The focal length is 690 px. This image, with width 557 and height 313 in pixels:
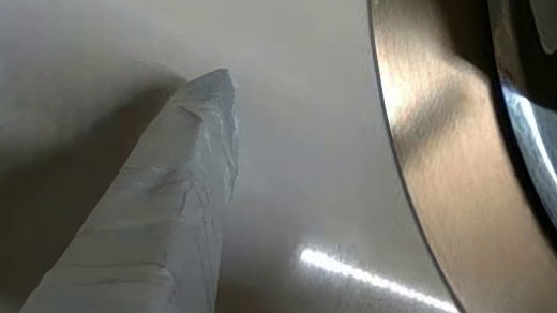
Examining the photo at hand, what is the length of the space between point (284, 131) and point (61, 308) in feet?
0.262

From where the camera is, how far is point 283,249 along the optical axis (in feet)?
0.503

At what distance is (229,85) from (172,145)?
33 millimetres

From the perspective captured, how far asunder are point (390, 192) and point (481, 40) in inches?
1.85

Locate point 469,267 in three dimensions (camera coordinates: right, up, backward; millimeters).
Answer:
(48, -28, -170)

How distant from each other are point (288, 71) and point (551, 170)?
76 millimetres

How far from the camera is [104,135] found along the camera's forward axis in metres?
0.142

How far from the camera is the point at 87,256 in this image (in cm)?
8.6

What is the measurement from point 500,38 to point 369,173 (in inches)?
2.02

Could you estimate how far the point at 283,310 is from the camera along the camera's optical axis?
0.154 meters

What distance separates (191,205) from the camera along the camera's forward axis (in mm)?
95

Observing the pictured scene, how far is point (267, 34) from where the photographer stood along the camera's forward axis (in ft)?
0.495

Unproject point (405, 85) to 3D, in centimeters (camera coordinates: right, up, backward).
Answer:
(3.1, 1.7, -16.4)

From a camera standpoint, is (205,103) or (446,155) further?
(446,155)

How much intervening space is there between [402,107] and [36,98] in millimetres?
79

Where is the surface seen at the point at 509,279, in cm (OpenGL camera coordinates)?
(6.0, -3.2, -17.5)

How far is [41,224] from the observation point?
14.0 cm

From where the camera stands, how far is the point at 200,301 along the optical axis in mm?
95

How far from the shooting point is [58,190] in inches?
5.53
